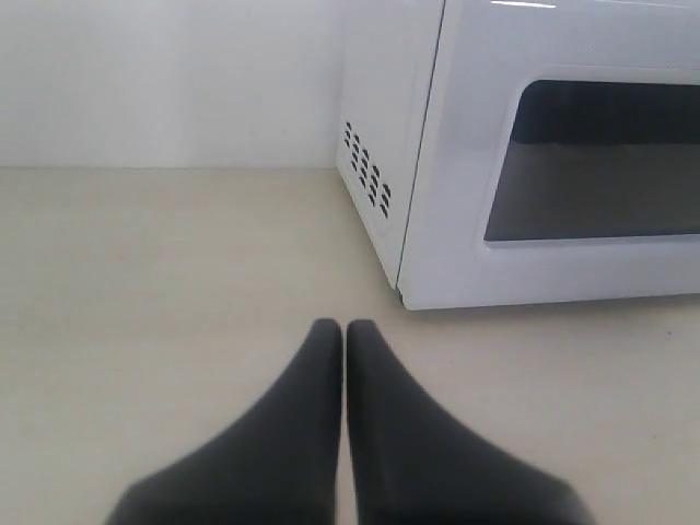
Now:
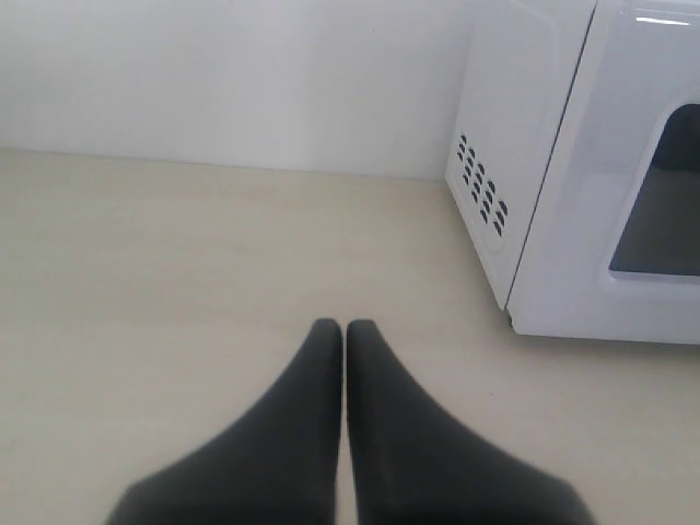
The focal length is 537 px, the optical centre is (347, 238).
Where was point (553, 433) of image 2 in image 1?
[444, 400]
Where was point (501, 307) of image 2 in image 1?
[393, 287]
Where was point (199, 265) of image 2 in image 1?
[76, 274]
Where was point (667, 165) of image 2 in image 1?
[525, 139]
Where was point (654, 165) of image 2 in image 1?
[513, 139]
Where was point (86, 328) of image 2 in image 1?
out of view
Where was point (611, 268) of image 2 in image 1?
[486, 239]
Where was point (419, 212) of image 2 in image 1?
[312, 201]
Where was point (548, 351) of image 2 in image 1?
[437, 323]
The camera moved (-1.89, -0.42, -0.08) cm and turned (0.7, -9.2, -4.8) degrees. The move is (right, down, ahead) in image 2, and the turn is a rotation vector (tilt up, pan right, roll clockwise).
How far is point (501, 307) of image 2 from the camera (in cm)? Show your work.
Same point in image 1: (393, 287)
Lens distortion: small
With the camera's turn undone = (393, 287) rotated by (-0.7, 9.2, 4.8) degrees = (477, 302)
Shift in x = 477 − 501 = -24 px
Pixels from centre = 477 − 347 = 130 px
Depth = (focal length × move right − pixels from centre × move ahead) ÷ shift = (537 × (-1.89) − 130 × (-0.08)) ÷ (-24) = (-1014.93 − (-10.4)) ÷ (-24) = -1004.53 ÷ (-24) = 41.9 cm
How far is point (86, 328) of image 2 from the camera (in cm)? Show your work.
Same point in image 1: out of view, so can't triangulate
Depth ≈ 38.4 cm
